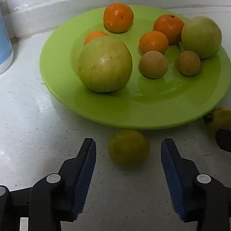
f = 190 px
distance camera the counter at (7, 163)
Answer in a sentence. It's roughly 130 mm from the lens.
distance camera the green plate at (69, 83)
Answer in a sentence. It's roughly 168 mm from the lens.
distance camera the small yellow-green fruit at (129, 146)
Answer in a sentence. It's roughly 125 mm from the lens.
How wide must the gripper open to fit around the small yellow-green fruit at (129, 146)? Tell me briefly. 29 mm wide.
